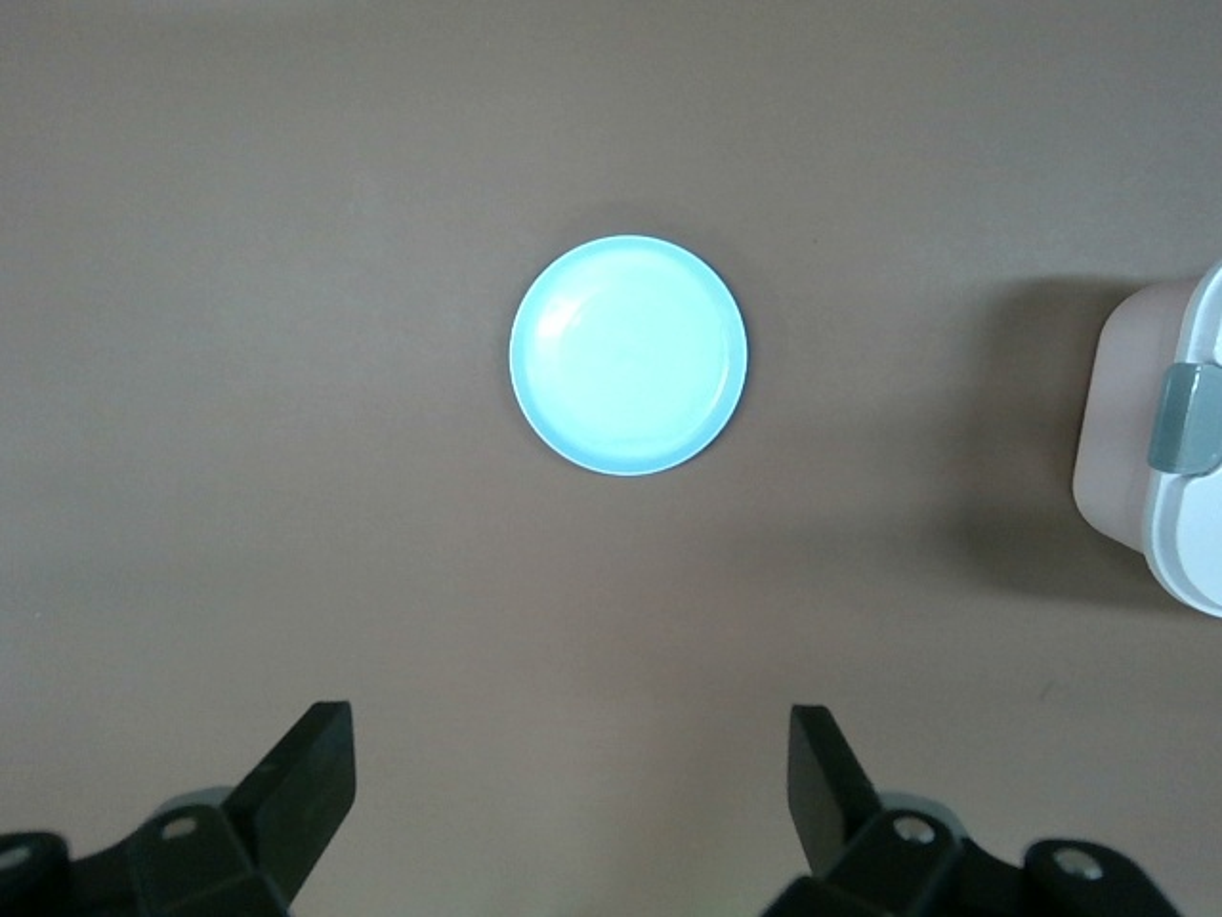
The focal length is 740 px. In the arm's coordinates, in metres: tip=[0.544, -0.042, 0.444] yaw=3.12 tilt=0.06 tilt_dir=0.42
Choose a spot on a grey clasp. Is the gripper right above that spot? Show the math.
Grey clasp: at (1188, 415)
Where the gripper would land: (632, 481)
Error right in the picture ≈ 0.331 m
Error up in the picture ≈ 0.056 m
Picture right, in the arm's axes = (cos(yaw), sin(yaw)) = (cos(3.12), sin(3.12)) = (-1.000, 0.022)
Picture up, in the arm's axes = (-sin(yaw), cos(yaw)) = (-0.022, -1.000)
Move = error right * picture right + error up * picture up = 0.331 * (-1.000, 0.022) + 0.056 * (-0.022, -1.000) = (-0.332, -0.049) m
Target = tip + move = (0.544, -0.042) + (-0.332, -0.049) = (0.212, -0.091) m
Length of the move = sqrt((-0.332)^2 + (-0.049)^2) = 0.336 m
Lined up (within 0.02 m)? 0.336 >= 0.02, so no
